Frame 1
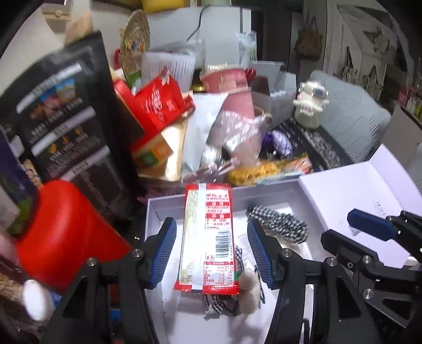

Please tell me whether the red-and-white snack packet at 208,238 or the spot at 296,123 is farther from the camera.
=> the spot at 296,123
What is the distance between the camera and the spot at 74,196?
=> 9.6 cm
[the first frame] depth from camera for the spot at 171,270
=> 18.9 cm
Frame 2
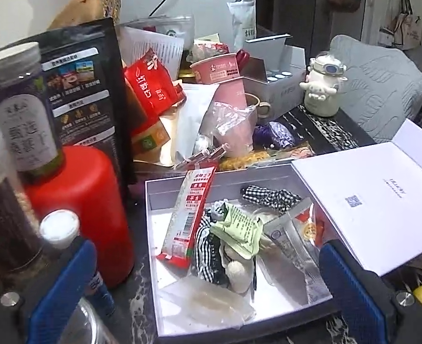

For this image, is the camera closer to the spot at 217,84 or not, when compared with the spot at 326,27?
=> yes
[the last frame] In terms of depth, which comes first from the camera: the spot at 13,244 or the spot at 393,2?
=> the spot at 13,244
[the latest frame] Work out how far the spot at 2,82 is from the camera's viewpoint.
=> 16.1 cm
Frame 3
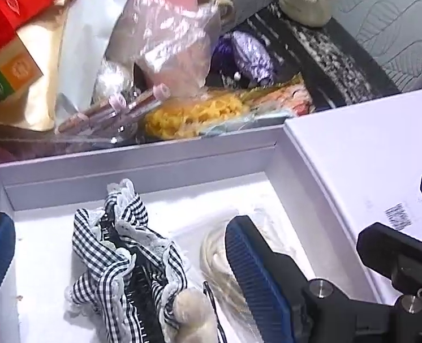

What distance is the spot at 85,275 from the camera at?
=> 18.7 cm
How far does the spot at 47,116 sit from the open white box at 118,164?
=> 6.3 cm
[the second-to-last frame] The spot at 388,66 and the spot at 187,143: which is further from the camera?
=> the spot at 388,66
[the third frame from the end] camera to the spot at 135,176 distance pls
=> 21.2 cm
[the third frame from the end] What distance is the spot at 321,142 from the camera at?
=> 40.3 cm
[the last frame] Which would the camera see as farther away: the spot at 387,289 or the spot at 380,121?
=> the spot at 380,121
